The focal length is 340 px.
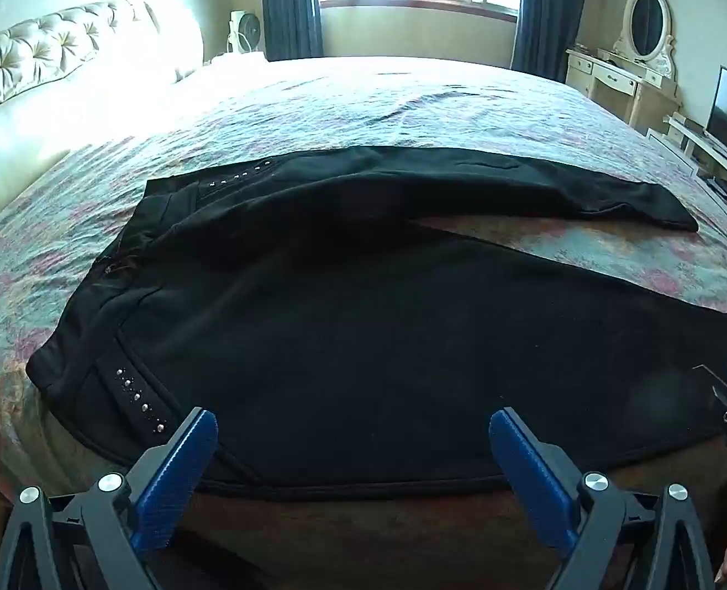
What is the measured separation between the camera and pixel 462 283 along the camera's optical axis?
0.26m

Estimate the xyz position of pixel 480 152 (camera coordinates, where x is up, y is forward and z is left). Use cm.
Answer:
(19.9, 41.9, -16.2)

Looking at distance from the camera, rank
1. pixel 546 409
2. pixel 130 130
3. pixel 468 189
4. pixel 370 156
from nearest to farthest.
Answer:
pixel 546 409 < pixel 468 189 < pixel 370 156 < pixel 130 130

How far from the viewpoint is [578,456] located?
0.515 ft

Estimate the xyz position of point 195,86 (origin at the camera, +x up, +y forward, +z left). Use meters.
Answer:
(0.802, 0.984, 0.618)

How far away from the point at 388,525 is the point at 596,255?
12.38 inches

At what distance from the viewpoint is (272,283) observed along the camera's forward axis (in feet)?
0.82

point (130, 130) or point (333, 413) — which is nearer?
point (333, 413)

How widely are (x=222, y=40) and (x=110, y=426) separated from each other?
2.69 metres

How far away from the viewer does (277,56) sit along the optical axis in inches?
91.79

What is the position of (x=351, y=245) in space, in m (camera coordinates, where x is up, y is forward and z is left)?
(0.042, 0.286, 0.010)

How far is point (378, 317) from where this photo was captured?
232 mm

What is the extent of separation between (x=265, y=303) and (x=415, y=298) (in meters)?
0.11

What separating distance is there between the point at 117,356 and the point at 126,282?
0.301 ft

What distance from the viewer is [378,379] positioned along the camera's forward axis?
195mm

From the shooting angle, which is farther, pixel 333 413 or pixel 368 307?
pixel 368 307

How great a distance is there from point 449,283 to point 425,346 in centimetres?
6.6

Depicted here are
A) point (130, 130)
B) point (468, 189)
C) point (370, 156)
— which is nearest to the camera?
point (468, 189)

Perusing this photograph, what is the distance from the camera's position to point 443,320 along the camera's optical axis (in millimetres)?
232

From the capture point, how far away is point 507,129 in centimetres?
51.7

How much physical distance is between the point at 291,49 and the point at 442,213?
9.637 feet

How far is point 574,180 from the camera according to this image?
1.249 ft
